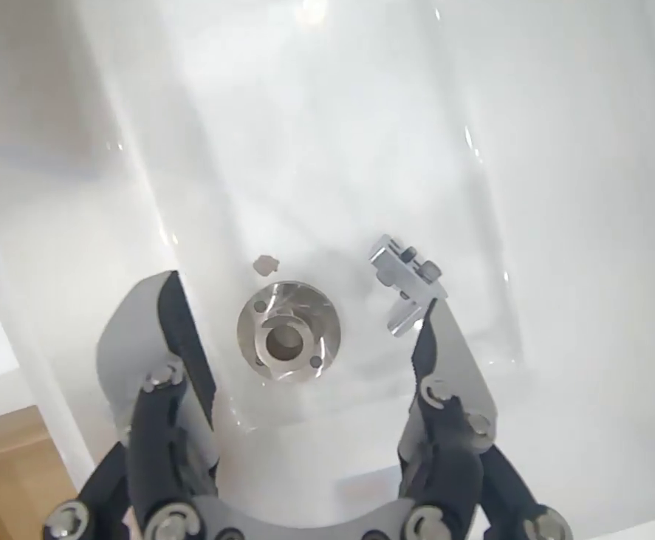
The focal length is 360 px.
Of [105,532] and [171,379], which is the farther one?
[171,379]

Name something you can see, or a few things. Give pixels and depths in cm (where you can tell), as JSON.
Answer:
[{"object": "bracket", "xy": [408, 275], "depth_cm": 18.2}, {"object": "flanged hub", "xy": [288, 341], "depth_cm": 18.6}, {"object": "clear tray", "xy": [337, 91]}]

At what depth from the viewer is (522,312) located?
202 millimetres

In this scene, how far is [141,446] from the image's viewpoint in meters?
0.07

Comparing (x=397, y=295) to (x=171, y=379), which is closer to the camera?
(x=171, y=379)

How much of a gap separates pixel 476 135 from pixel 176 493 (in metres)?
0.20

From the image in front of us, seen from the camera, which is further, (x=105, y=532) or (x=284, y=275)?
(x=284, y=275)

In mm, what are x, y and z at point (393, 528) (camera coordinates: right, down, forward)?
(12, 45, 59)

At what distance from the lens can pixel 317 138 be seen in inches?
7.41

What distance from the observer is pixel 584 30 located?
0.19m

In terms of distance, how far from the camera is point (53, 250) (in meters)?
0.12

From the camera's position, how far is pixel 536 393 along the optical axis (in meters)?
0.21

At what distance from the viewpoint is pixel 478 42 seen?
186 millimetres

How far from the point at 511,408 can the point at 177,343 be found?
0.635 feet

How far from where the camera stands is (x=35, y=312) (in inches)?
4.08

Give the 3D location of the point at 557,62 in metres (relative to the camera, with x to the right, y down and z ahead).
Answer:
(0.113, -0.102, 0.188)

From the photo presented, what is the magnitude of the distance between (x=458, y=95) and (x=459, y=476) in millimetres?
178

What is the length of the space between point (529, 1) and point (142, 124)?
205 millimetres
